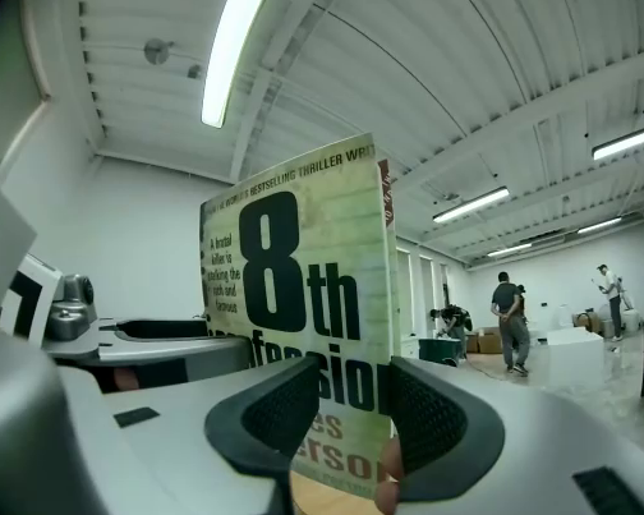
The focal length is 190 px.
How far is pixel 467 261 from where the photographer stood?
465.1cm

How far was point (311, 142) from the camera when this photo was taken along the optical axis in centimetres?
187.1

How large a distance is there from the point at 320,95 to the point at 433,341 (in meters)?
3.672

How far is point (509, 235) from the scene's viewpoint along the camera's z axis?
3.366 m

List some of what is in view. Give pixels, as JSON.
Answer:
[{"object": "book", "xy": [311, 308]}]

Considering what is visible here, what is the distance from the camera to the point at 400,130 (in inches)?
63.53

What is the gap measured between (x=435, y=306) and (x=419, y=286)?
86.9cm

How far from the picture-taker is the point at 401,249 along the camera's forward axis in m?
3.839

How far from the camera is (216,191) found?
2.257 metres

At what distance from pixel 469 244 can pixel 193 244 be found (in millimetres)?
5663

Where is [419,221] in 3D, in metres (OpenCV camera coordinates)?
(1.823, -0.694, 3.316)

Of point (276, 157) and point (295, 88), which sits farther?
point (276, 157)

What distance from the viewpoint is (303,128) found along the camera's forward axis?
1.706 m

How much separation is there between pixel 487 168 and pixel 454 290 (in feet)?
11.796

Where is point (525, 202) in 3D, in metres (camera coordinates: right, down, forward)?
(3.208, -0.941, 2.031)

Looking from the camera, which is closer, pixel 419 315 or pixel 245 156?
pixel 245 156

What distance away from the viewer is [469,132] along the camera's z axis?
1.416 metres

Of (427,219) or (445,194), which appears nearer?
(445,194)
